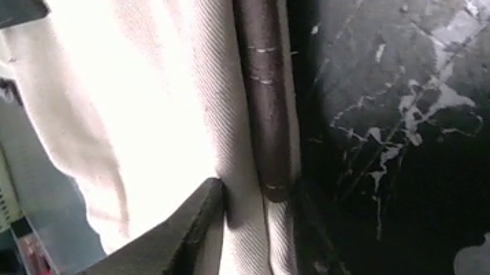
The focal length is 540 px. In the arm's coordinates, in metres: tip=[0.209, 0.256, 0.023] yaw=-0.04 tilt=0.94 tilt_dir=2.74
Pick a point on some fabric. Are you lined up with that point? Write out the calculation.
Fabric: pixel (129, 81)
Spot straight below the gripper: (260, 188)
Error right in the image ≈ -0.053 m
Error up in the image ≈ 0.015 m
Image right, in the arm's axes = (cos(yaw), sin(yaw)) = (cos(-0.04), sin(-0.04)) = (0.999, -0.040)
Image up, in the arm's axes = (-sin(yaw), cos(yaw)) = (0.040, 0.999)
Move = error right × image right + error up × image up = -0.053 × (0.999, -0.040) + 0.015 × (0.040, 0.999) = (-0.052, 0.017) m
New position = tip + move = (0.209, 0.256) + (-0.052, 0.017) = (0.157, 0.273) m
Distance to move = √((-0.052)² + 0.017²) = 0.055 m
Lined up (within 0.02 m)? 0.055 ≥ 0.02, so no
